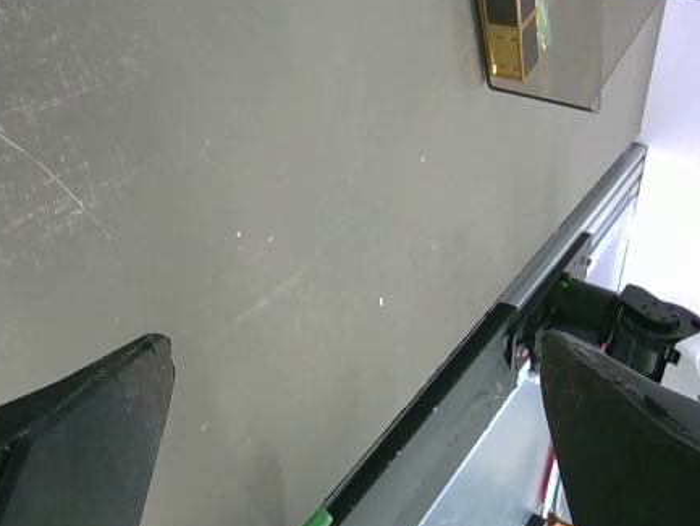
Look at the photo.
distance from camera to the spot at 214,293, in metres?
0.269 metres
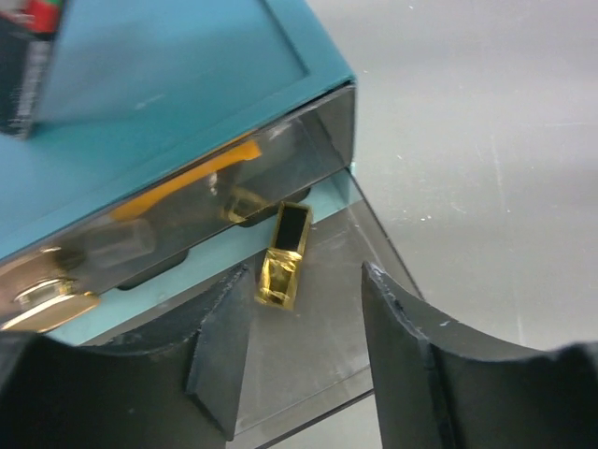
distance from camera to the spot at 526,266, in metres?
0.264 metres
